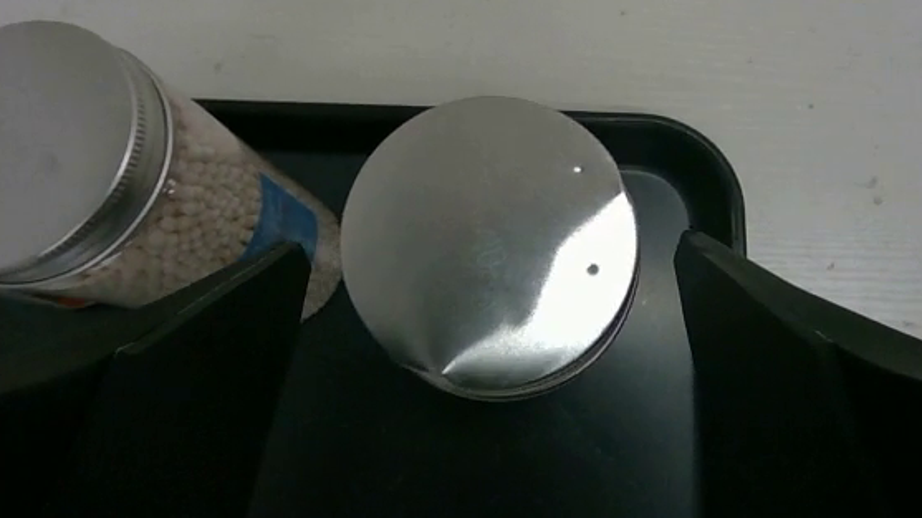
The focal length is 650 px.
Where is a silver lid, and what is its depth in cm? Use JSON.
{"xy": [492, 224], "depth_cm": 11.9}
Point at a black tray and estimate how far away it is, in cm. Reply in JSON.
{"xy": [384, 467], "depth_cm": 24.6}
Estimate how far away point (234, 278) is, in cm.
11.5
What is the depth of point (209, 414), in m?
0.10
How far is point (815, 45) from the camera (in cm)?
29.3
